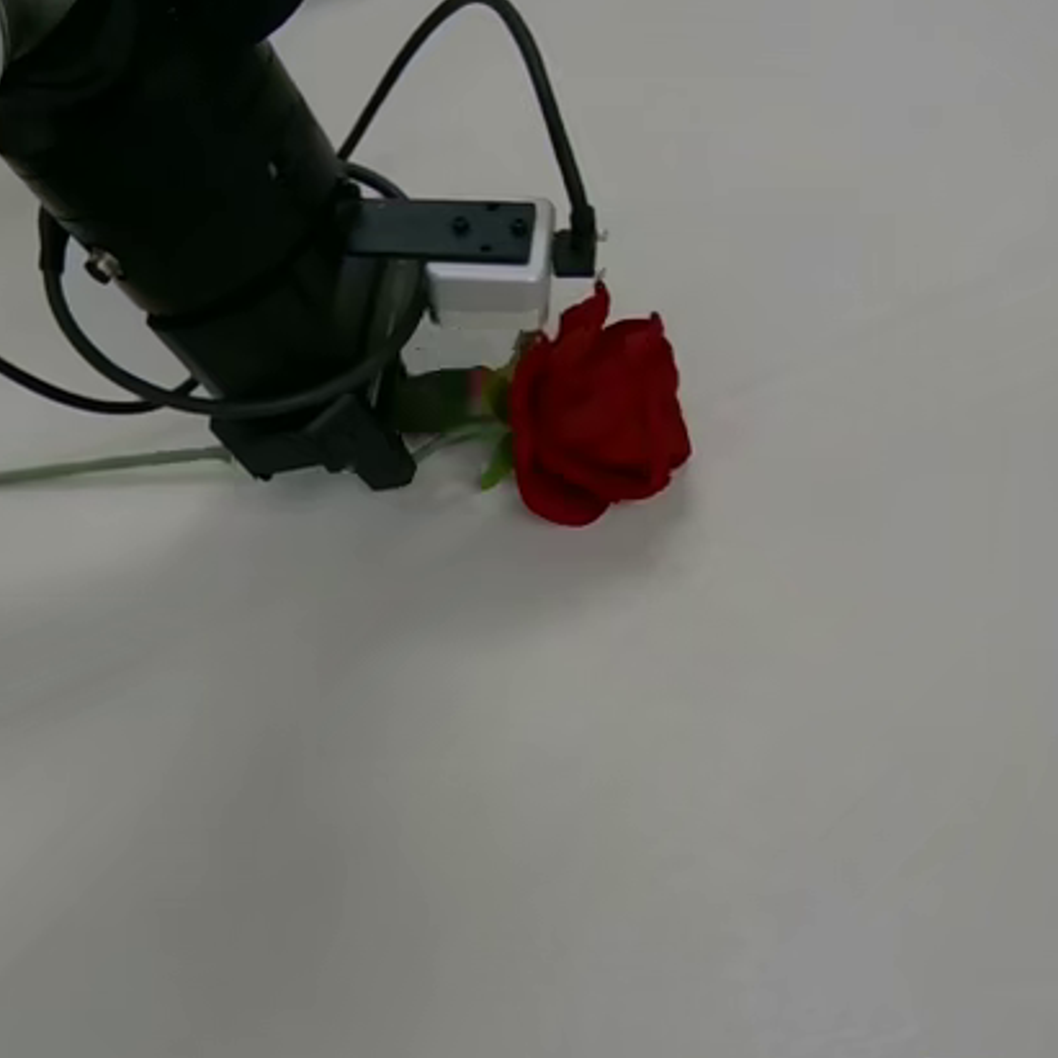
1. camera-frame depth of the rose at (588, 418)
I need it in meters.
0.37 m
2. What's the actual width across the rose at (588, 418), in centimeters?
6 cm
